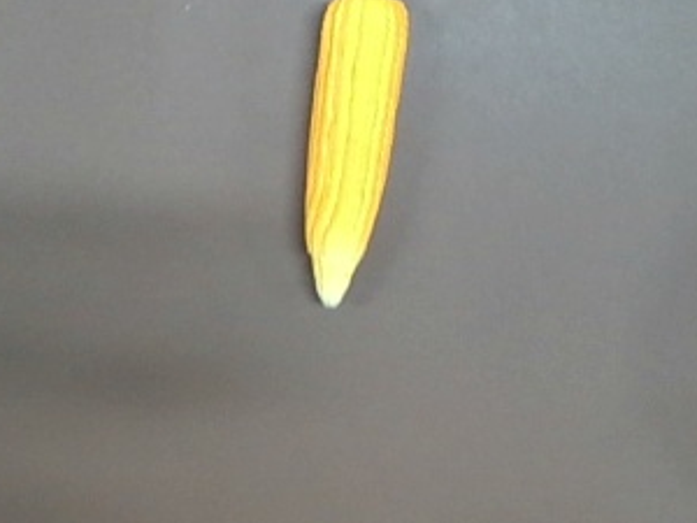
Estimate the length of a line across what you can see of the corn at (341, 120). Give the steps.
Real span ≈ 4.6 cm
Opposite edges: (313, 117), (393, 128)
Span in pixels = sqrt((393 - 313)^2 + (128 - 117)^2) = 81 px
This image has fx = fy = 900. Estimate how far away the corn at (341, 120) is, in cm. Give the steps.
Depth = focal length * real span / span in pixels = 900 * 4.6 / 81 = 51.1 cm
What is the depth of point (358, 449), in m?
0.59
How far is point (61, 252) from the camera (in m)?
0.57
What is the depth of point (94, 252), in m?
0.57
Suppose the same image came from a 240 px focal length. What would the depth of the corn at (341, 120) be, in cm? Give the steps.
Depth = focal length * real span / span in pixels = 240 * 4.6 / 81 = 13.6 cm
